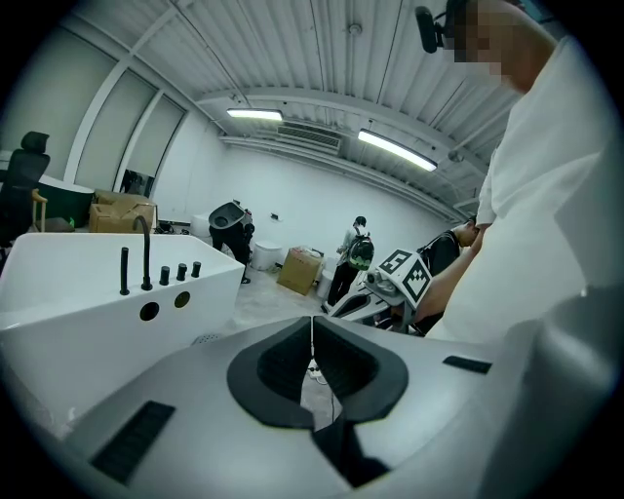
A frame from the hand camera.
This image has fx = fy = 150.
Query: camera to the spot at pixel x=361, y=141 distance pls
In feet, please. Roughly is fine. Say it as you would aloud.
Result: seven feet
Query: camera to the spot at pixel x=270, y=263 distance pls
In feet, please. Roughly is fine. Say it as you would aloud.
Result: ten feet
Query: camera to the spot at pixel x=228, y=268 distance pls
In feet, please. Roughly is fine. Say it as you would aloud.
Result: three feet
Query: camera to the spot at pixel x=202, y=130 distance pls
In feet, please. Roughly is fine. Say it as you would aloud.
Result: eight feet
Query: camera to the spot at pixel x=382, y=211 distance pls
In feet, please. Roughly is fine. Say it as you would aloud.
Result: ten feet
Query: camera to the spot at pixel x=385, y=226 distance pls
In feet, please. Roughly is fine. Say it as you would aloud.
Result: ten feet
Query: How far off is the spot at pixel x=315, y=263 from whoever took this picture? In feet, please. Roughly is fine. Say it as you would aloud.
Result: eight feet
